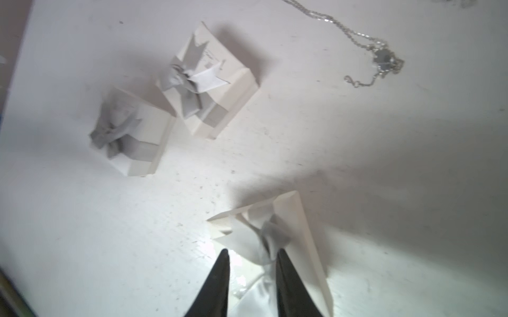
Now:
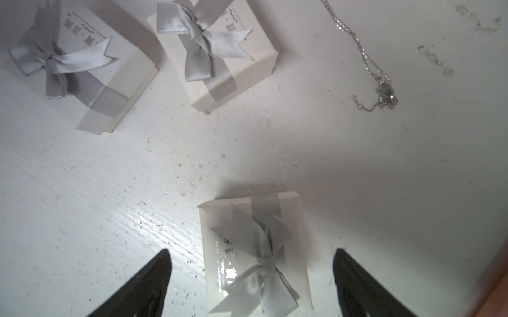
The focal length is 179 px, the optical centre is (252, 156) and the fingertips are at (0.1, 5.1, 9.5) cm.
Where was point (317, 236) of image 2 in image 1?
[340, 236]
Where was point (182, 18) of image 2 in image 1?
[173, 74]
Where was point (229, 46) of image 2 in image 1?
[210, 80]
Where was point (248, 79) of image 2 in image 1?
[235, 100]
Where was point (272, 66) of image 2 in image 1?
[254, 80]
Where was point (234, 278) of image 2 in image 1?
[244, 285]
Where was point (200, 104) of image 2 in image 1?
[200, 133]
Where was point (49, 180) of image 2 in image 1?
[124, 217]
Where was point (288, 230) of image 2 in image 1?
[282, 233]
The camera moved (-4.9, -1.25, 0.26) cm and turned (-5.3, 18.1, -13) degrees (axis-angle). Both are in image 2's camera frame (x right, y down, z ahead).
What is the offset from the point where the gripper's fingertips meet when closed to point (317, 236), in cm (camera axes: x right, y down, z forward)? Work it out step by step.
Same point in image 1: (340, 236)
Lens distortion: small
With the camera's turn undone = (340, 236) rotated by (5.3, -18.1, 13) degrees = (260, 221)
Parallax in x = 260 - 317 = -57 px
Pixels from centre = 260 - 252 = 8 px
Depth = (focal length * move right - pixels from centre * move ahead) / parallax = (179 * (-4.9) - 8 * 0.26) / (-57) = (-877.1 - 2.08) / (-57) = -879.18 / (-57) = 15.4 cm
Right of the camera ~ 5.7 cm
Down from the camera ~ 6.5 cm
From the fingertips = (right, down, depth) - fingertips = (5.7, 6.5, 15.4) - (0.1, 5.1, 9.5) = (5.6, 1.4, 5.9) cm
Is that point where the fingertips would close? no
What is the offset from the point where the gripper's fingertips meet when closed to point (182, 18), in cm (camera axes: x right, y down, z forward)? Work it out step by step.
Same point in image 1: (173, 74)
Lens distortion: small
With the camera's turn undone = (173, 74) rotated by (5.3, -18.1, 13) degrees = (115, 5)
Parallax in x = 115 - 182 = -67 px
Pixels from centre = 115 - 252 = -137 px
Depth = (focal length * move right - pixels from centre * move ahead) / parallax = (179 * (-4.9) - (-137) * 0.26) / (-67) = (-877.1 - (-35.62)) / (-67) = -841.48 / (-67) = 12.6 cm
Right of the camera ~ -5.0 cm
Down from the camera ~ -9.1 cm
From the fingertips = (right, down, depth) - fingertips = (-5.0, -9.1, 12.6) - (0.1, 5.1, 9.5) = (-5.1, -14.2, 3.1) cm
Is that point where the fingertips would close? no
